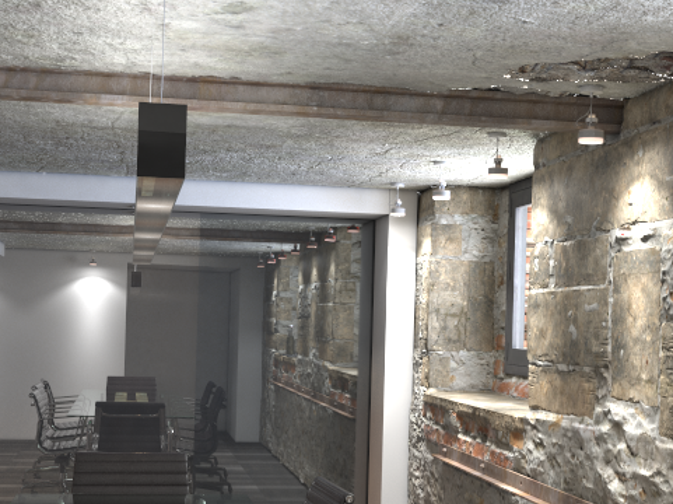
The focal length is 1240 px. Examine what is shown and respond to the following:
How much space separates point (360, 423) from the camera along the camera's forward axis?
7.06 m

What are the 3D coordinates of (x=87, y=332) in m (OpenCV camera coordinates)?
(-1.38, 0.45, 6.87)

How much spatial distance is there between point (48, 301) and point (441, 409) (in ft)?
7.56

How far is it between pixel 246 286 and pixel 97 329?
862 mm

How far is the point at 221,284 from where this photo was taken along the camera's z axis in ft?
22.9

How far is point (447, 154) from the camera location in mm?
5354

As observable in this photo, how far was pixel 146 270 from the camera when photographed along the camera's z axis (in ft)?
22.8

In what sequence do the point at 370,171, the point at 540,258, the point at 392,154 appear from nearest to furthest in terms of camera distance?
the point at 540,258, the point at 392,154, the point at 370,171

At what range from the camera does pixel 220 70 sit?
12.1ft

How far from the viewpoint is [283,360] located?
23.0 feet

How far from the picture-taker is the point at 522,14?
2.93m

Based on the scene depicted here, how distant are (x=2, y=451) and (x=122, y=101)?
3.57 meters

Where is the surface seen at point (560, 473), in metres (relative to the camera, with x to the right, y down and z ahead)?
(0.80, 0.79, 4.38)

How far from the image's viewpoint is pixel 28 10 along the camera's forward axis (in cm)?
304

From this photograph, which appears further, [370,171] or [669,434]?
[370,171]

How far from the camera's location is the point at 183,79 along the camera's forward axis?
12.5 feet

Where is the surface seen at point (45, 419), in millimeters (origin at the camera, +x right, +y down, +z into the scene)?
(-1598, 919, 6802)

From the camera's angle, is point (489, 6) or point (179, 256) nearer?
point (489, 6)

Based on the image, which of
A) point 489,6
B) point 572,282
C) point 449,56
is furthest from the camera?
point 572,282

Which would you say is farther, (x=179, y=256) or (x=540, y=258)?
(x=179, y=256)

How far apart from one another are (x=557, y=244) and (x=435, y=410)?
6.07 ft

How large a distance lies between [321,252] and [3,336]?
1.81 meters

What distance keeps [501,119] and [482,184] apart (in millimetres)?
2480
